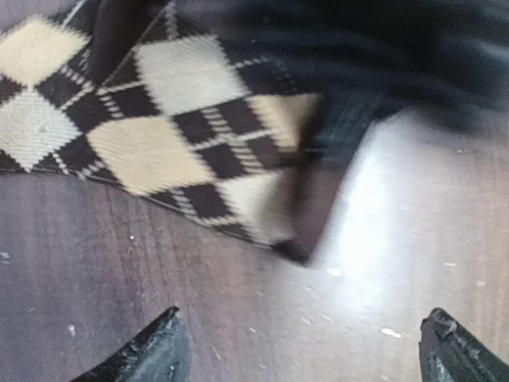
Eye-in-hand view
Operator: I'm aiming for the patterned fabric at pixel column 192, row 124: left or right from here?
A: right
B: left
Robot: B
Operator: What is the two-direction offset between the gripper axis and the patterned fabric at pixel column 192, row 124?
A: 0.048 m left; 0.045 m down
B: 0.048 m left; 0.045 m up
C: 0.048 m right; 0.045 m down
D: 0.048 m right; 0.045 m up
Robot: B
